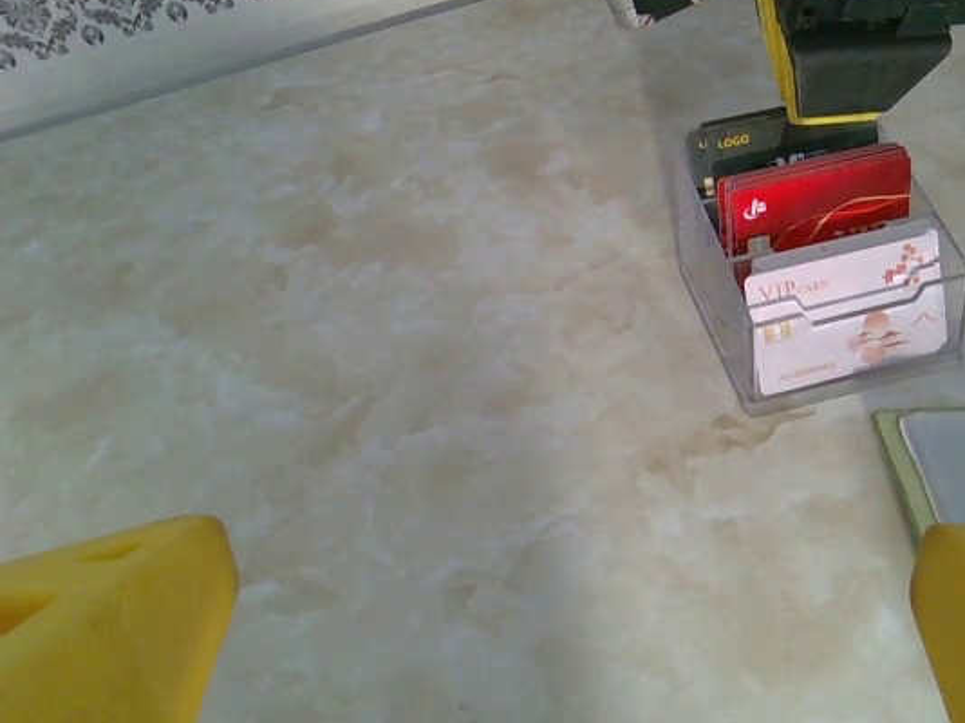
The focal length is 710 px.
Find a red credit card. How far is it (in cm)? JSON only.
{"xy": [808, 201], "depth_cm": 31.8}
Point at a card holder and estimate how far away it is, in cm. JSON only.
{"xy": [844, 331], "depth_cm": 30.4}
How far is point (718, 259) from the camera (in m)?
0.316
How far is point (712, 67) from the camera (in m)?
0.495
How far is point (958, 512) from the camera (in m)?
0.258
